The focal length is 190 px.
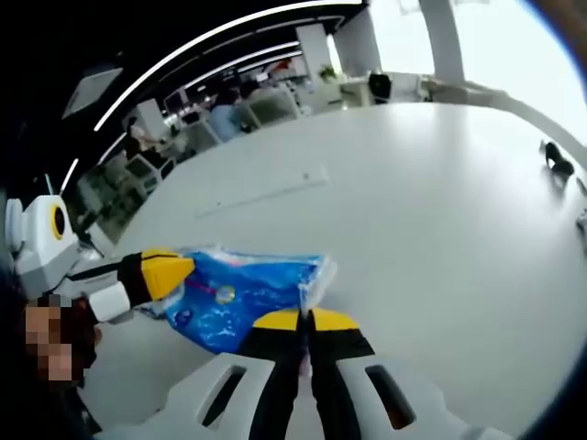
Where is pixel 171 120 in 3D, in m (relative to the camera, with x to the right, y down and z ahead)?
(-3.805, -2.979, 4.096)

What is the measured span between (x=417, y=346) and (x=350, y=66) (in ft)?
18.62

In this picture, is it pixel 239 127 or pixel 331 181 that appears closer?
pixel 331 181

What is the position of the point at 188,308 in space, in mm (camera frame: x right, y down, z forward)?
(-94, 70, 129)

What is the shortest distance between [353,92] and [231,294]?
457.0 cm

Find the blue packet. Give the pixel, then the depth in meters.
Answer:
(243, 291), 0.134 meters

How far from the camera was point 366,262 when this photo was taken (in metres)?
0.21

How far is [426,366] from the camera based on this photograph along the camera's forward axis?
112 millimetres

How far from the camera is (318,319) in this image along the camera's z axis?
9.2cm

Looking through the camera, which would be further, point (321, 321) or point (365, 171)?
point (365, 171)

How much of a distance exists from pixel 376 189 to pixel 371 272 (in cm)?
15.8

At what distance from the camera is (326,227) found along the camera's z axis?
0.27m

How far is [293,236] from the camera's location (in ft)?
0.90

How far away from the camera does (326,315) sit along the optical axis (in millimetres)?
95

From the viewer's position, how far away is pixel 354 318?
17.1 centimetres

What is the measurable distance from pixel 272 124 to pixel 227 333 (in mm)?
1889

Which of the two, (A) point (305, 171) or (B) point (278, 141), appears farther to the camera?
(B) point (278, 141)

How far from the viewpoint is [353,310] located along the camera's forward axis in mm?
178
